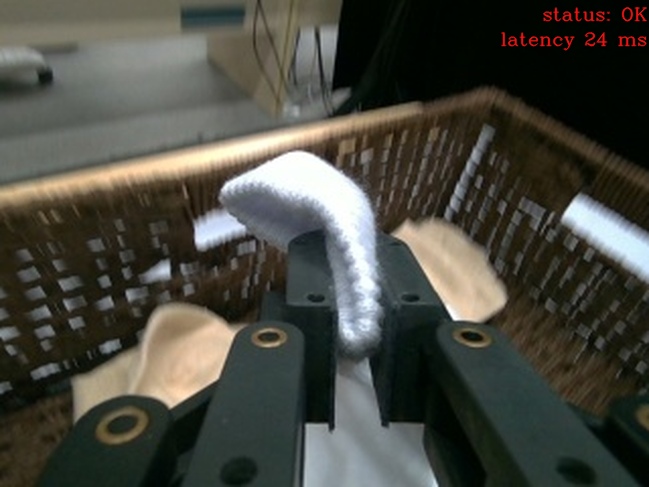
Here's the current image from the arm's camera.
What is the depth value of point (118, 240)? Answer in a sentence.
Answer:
The depth of point (118, 240) is 0.192 metres.
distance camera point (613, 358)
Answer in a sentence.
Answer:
From the viewpoint of this photo, point (613, 358) is 0.302 metres away.
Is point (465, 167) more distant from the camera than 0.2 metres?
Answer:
Yes.
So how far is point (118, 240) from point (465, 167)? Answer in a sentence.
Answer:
Measured in 3D, the distance from point (118, 240) to point (465, 167) is 0.259 metres.
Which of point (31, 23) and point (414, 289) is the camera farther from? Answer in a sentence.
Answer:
In this photo, of point (31, 23) and point (414, 289), the more distant one is point (31, 23).
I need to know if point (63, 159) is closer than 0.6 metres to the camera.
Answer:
No.
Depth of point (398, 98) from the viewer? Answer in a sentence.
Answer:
The z-distance from the camera to point (398, 98) is 1.485 metres.
